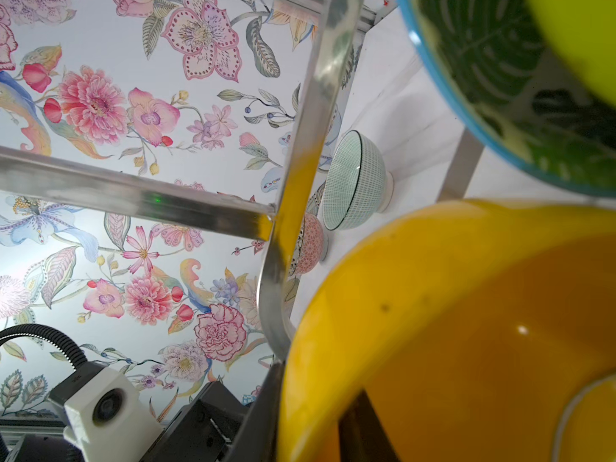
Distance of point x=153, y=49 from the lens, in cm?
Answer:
About 52.9 cm from the camera.
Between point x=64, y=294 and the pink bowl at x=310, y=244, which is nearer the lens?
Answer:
Pretty sure it's the pink bowl at x=310, y=244.
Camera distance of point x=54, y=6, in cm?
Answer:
I'd say 48.3 cm.
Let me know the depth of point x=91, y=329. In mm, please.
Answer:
The camera is 686 mm from point x=91, y=329.
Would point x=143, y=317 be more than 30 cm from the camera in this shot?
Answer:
Yep.
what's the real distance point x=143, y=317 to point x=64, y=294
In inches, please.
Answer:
It comes to 6.7 in.
